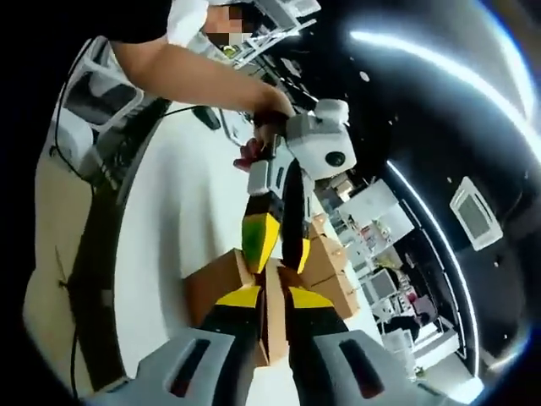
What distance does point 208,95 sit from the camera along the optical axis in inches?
7.87

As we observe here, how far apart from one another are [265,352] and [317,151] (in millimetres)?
188

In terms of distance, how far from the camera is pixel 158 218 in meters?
0.176

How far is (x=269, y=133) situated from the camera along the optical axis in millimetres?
197

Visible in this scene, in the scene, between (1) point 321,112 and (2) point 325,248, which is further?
(2) point 325,248

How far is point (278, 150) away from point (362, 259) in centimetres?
321.5

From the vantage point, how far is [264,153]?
0.175 m

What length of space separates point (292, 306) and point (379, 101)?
3.664 meters

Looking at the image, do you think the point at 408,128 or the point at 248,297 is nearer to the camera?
the point at 248,297

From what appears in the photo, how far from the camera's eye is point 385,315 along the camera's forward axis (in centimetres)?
198.9

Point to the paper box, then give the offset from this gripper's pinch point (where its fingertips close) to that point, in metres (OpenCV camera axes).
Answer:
(221, 283), offset (-0.054, 0.010, 0.005)

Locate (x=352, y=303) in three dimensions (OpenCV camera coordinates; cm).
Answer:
(16.6, 20.6, 30.4)

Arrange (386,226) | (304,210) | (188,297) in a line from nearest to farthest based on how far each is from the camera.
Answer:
(188,297) → (304,210) → (386,226)

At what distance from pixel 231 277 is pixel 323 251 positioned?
28.0cm

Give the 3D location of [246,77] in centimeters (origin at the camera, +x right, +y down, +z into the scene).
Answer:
(-3.9, -18.3, 20.6)

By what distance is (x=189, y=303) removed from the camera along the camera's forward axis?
0.148 m

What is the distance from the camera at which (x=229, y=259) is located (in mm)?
138

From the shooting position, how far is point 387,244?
3.228 meters
